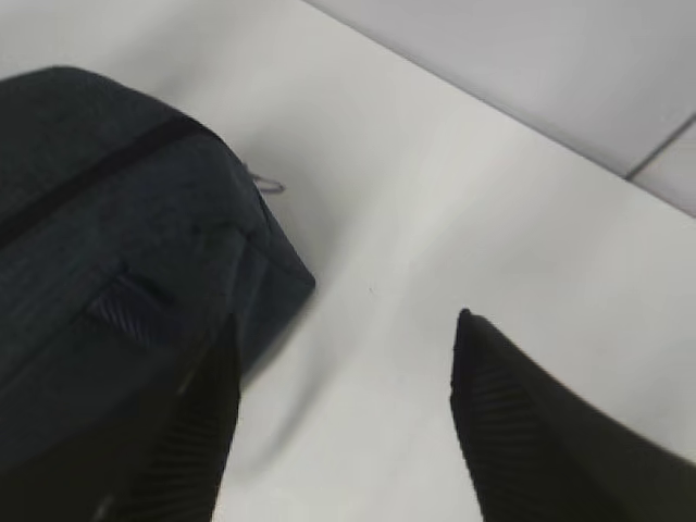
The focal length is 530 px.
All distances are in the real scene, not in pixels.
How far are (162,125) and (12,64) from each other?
0.300m

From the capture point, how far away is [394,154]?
0.392 m

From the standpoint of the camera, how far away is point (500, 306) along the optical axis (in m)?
0.356

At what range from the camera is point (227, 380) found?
109 millimetres

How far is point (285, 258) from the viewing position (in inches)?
12.78

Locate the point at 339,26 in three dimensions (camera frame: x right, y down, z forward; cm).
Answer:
(-0.9, -17.2, 42.9)

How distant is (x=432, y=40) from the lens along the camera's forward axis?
0.406 m

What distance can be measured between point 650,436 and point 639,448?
30.9 centimetres

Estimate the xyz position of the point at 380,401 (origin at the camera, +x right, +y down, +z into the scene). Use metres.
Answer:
(0.019, 0.103, 0.344)

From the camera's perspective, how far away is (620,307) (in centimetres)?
35.2

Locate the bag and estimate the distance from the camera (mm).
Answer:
(120, 227), 209 mm

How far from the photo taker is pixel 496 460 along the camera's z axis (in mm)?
95

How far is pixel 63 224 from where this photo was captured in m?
0.198

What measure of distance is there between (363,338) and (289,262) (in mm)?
74

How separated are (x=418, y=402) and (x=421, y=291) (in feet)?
0.236
